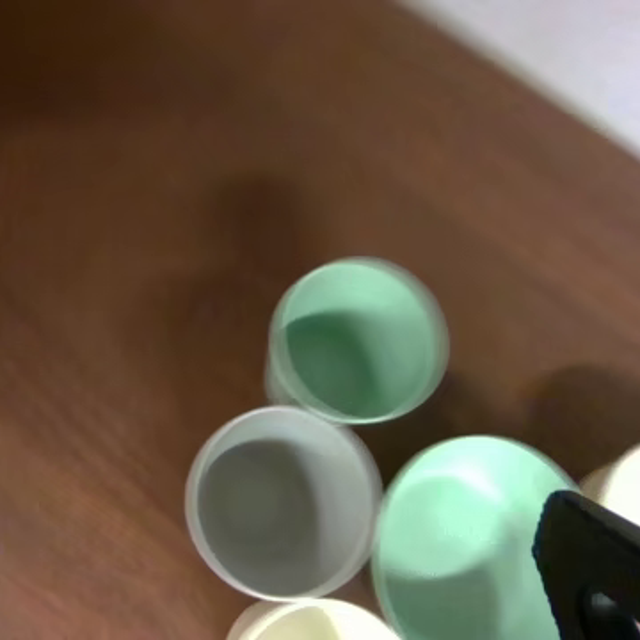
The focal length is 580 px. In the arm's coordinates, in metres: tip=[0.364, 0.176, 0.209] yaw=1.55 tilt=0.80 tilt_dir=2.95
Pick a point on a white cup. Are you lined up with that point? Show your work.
White cup: pixel (285, 480)
Going straight down, the gripper lands at: (202, 520)
Gap right in the image ~ 0.051 m
Gap up in the image ~ 0.021 m
Image right, in the arm's axes = (cos(yaw), sin(yaw)) = (cos(1.55), sin(1.55)) = (0.021, 1.000)
Image up, in the arm's axes = (-sin(yaw), cos(yaw)) = (-1.000, 0.021)
Move = gap right * image right + gap up * image up = 0.051 * (0.021, 1.000) + 0.021 * (-1.000, 0.021) = (-0.020, 0.051) m
Target = tip + move = (0.364, 0.176) + (-0.020, 0.051) = (0.344, 0.227) m
Length of the move = sqrt((-0.020)**2 + 0.051**2) = 0.055 m
Lined up (within 0.02 m)? 0.055 >= 0.02, so no
